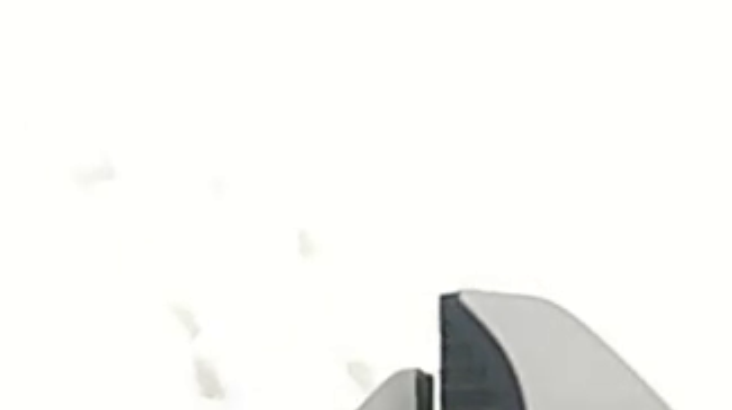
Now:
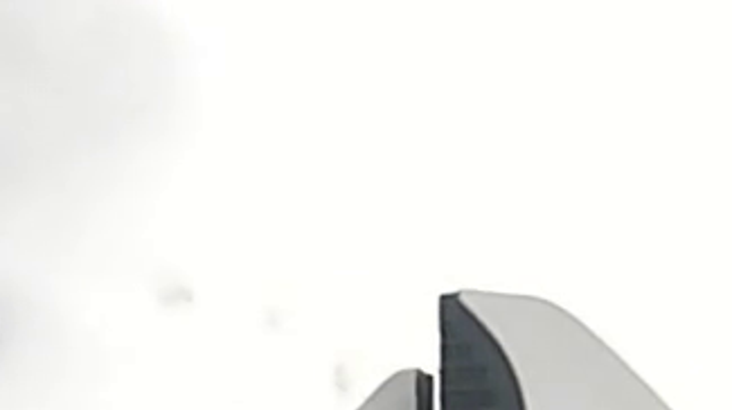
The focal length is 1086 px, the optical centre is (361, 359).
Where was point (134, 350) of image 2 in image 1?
[129, 370]
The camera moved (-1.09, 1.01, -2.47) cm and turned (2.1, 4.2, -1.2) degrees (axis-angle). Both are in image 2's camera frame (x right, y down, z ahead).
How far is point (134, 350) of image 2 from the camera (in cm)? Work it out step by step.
Match in image 1: (129, 370)
Lens distortion: small
With the camera's turn undone = (129, 370) rotated by (-2.1, -4.2, 1.2) degrees = (43, 405)
Shift in x = 43 - 134 = -91 px
Pixels from centre = 43 - 361 = -318 px
Depth = (focal length * move right - pixels from centre * move ahead) / shift = (1086 * (-1.09) - (-318) * (-2.47)) / (-91) = (-1183.74 - 785.46) / (-91) = -1969.2 / (-91) = 21.6 cm
